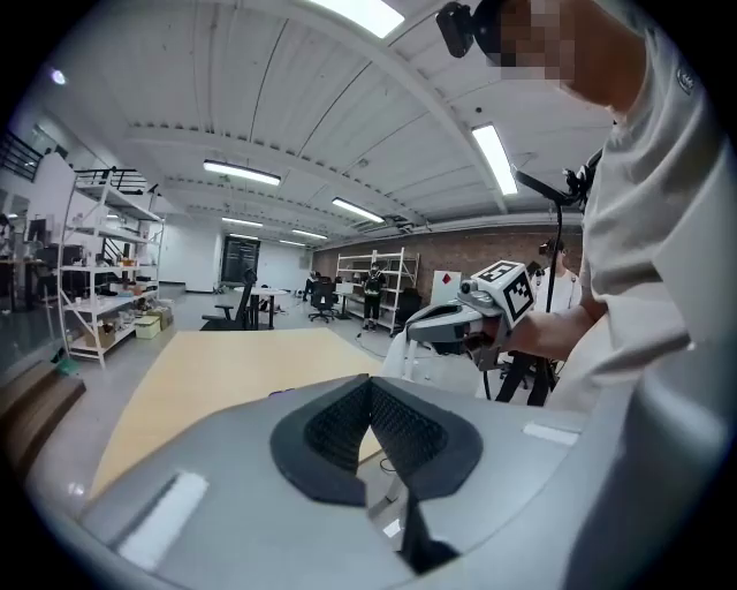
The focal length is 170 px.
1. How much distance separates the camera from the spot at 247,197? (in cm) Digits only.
338.9
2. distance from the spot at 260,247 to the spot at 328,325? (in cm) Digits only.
388.2
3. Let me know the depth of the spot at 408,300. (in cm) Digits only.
388.5
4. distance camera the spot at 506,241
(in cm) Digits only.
278.0
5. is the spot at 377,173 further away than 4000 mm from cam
No.
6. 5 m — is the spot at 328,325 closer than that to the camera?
Yes.
